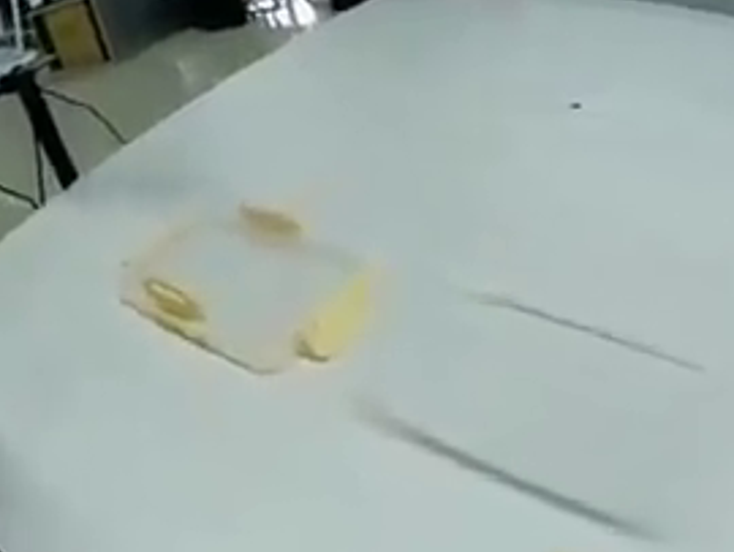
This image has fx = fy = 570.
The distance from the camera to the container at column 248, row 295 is 15.2 inches.
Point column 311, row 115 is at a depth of 24.4 inches.
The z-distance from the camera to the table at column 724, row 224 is 14.6 inches.
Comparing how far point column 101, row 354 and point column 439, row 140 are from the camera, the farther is point column 439, row 140.
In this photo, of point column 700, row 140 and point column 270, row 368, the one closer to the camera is point column 270, row 368.
